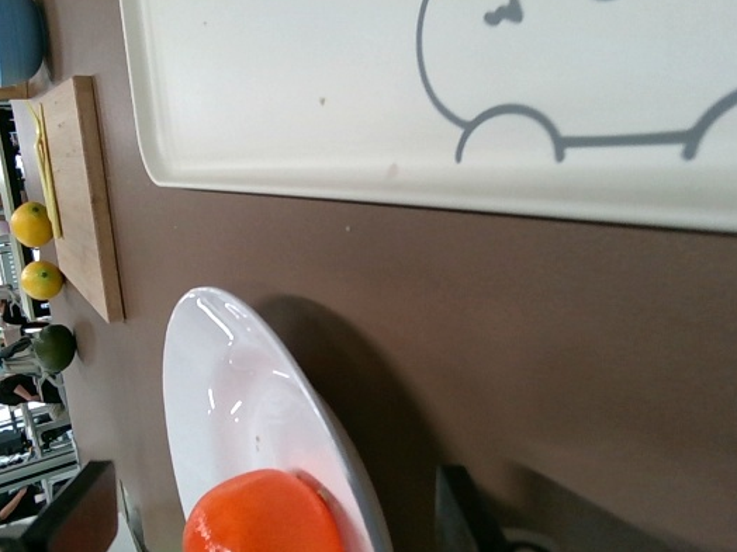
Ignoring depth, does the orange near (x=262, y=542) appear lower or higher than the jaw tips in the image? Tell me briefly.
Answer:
In the image, the orange near (x=262, y=542) appears lower than the jaw tips.
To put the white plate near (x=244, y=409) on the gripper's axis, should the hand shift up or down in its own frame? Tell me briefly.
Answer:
The gripper should go down.
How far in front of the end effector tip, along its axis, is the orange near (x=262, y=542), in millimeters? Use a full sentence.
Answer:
Only counting the approach direction, the orange near (x=262, y=542) is forward of the fingertip plane by 34 mm.
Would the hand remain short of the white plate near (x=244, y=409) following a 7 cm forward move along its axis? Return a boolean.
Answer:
True
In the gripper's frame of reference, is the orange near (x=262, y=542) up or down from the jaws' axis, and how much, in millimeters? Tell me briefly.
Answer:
It's 43 mm down.
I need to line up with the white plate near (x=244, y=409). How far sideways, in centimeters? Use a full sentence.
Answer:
Measured sideways from the fingers, the position of the white plate near (x=244, y=409) is 2.6 cm left.
